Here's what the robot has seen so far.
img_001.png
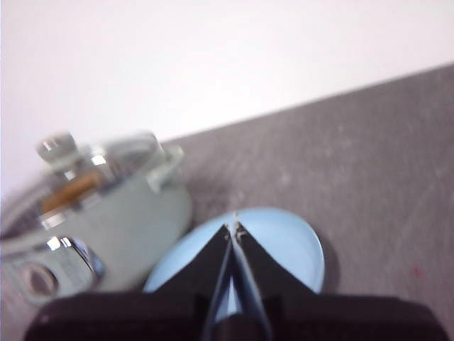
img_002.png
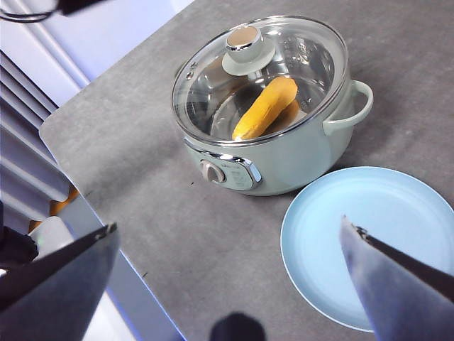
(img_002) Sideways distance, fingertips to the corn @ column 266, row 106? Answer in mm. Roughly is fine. Right 50 millimeters.
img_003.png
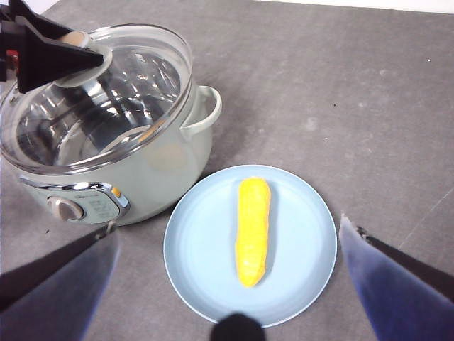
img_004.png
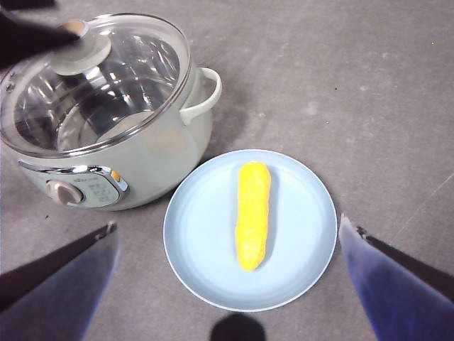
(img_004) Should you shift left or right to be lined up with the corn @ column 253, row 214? Right.
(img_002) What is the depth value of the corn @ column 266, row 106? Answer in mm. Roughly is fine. ~462 millimeters.
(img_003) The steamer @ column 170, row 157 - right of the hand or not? No.
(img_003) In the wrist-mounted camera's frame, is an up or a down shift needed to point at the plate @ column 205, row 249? Down.
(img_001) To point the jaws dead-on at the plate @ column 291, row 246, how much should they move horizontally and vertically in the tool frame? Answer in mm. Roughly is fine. Right 66 millimeters / down 138 millimeters.
